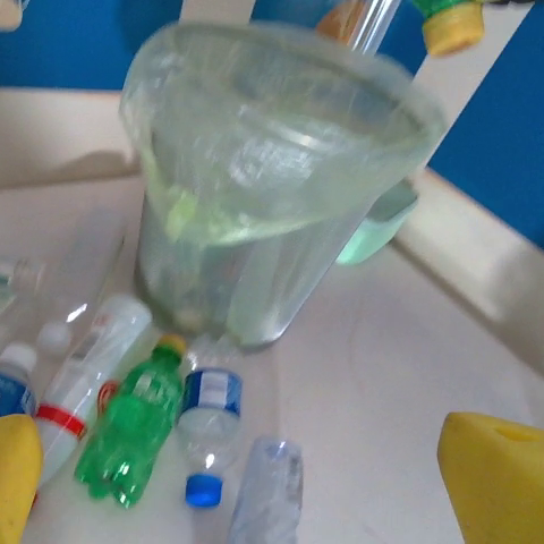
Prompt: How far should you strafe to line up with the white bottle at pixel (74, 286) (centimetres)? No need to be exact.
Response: Maybe 17 centimetres to the left.

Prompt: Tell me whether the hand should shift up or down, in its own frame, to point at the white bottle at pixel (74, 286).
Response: It's down.

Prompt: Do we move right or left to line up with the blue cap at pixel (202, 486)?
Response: Left for the blue cap at pixel (202, 486).

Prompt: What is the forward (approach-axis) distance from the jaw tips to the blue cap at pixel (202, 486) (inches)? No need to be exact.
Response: 7 inches.

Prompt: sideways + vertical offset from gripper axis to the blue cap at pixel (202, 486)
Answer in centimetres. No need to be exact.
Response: It's 3 centimetres to the left and 24 centimetres down.

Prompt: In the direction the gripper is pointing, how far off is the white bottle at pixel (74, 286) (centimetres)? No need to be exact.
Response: 35 centimetres in the pointing direction.

